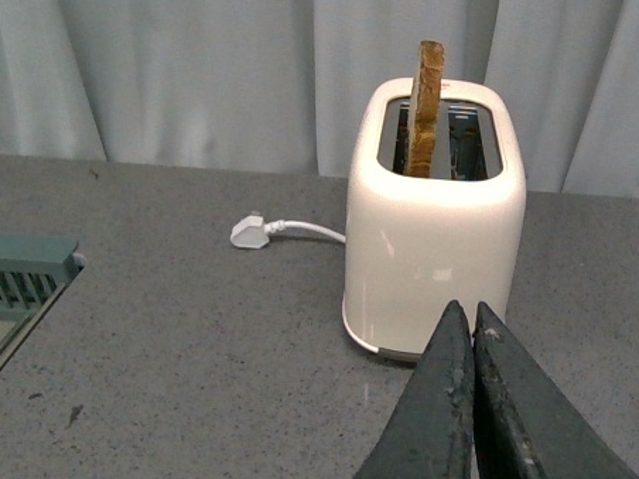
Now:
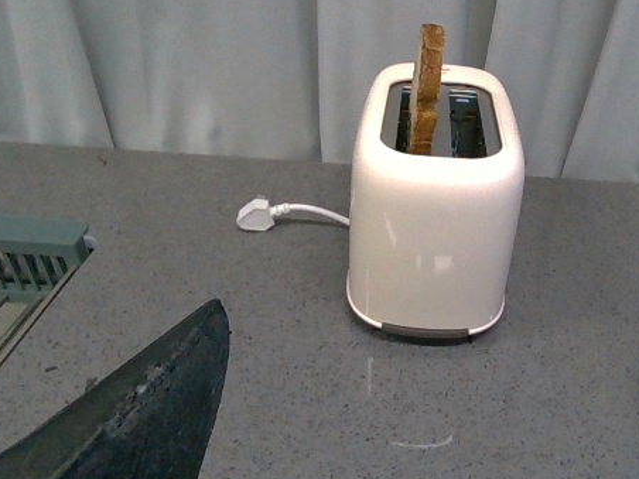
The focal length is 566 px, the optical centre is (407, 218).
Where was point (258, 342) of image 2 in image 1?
[250, 367]
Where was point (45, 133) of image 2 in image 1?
[36, 145]
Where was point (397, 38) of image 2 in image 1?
[396, 50]
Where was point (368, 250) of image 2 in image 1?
[364, 274]
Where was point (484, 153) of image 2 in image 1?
[484, 173]
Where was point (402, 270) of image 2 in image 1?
[399, 295]
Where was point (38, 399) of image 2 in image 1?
[21, 428]
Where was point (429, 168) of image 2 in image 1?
[427, 191]
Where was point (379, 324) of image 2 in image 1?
[376, 349]
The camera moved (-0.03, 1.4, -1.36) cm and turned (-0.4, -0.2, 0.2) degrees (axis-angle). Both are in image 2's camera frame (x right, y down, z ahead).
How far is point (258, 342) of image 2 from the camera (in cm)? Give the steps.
In image 1: (250, 367)
Lens distortion: small
With the camera's turn undone = (250, 367) rotated by (0.4, 0.2, -0.2) degrees = (253, 363)
Disparity in y = 363 − 342 = 21 px
Pixels from centre = 363 − 218 = 145 px
Depth = (focal length × move down − pixels from centre × move ahead) / disparity = (566 × 1.4 − 145 × (-1.36)) / 21 = (792.4 − (-197.2)) / 21 = 989.6 / 21 = 47.1 cm
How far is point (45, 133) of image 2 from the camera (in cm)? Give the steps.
In image 1: (36, 145)
Lens distortion: small
With the camera's turn undone = (36, 145) rotated by (0.4, 0.2, -0.2) degrees = (38, 142)
Disparity in y = 142 − 133 = 9 px, too small to triangulate
Estimated depth ≈ 73.5 cm
